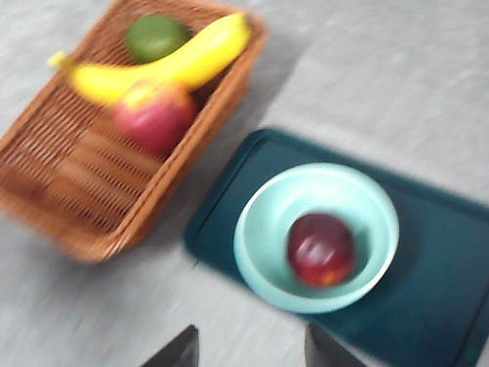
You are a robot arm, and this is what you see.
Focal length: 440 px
(1) Tapping the dark tray at pixel (425, 321) on its right edge sends it which way, away from the centre or toward the centre of the image?
Solution: Toward the centre
(2) Is the plum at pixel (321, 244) closer to the image's left edge than to its right edge?
Solution: No
